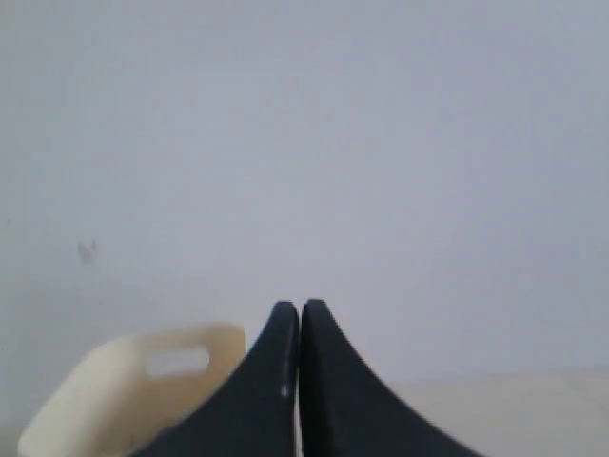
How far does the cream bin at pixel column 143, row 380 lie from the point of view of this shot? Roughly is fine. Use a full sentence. Looking through the camera, the cream bin at pixel column 143, row 380 is about 57cm away.
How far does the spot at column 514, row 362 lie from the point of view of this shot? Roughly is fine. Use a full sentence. Looking through the camera, the spot at column 514, row 362 is about 70cm away.
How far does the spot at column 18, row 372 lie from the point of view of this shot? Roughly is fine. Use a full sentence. Looking through the camera, the spot at column 18, row 372 is about 69cm away.
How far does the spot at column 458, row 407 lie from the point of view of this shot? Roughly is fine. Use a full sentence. Looking through the camera, the spot at column 458, row 407 is about 63cm away.
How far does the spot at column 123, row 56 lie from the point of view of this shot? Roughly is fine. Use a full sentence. Looking through the camera, the spot at column 123, row 56 is about 61cm away.
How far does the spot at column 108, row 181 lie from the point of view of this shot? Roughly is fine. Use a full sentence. Looking through the camera, the spot at column 108, row 181 is about 64cm away.
